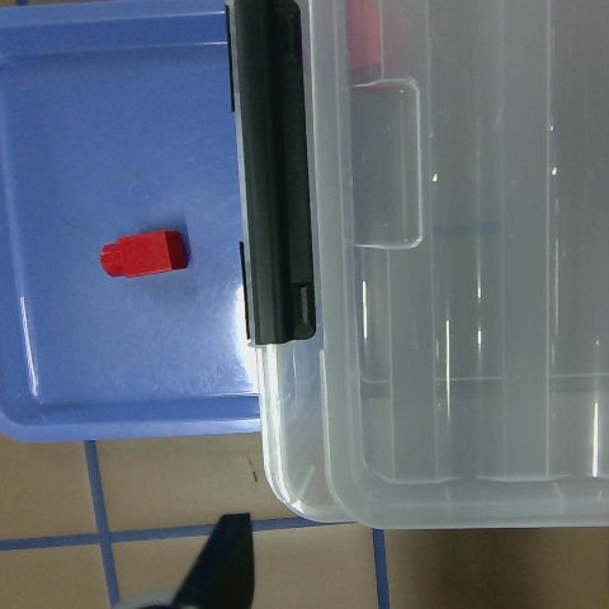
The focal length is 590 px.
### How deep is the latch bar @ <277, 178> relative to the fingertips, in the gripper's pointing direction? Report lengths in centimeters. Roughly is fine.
16 centimeters ahead.

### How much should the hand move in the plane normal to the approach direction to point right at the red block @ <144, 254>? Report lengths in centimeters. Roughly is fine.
It's 20 centimeters left and 7 centimeters up in the gripper's frame.

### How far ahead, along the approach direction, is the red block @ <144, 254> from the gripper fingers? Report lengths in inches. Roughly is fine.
Close to 12 inches.

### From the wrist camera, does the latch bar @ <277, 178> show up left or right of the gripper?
Left, that's it.

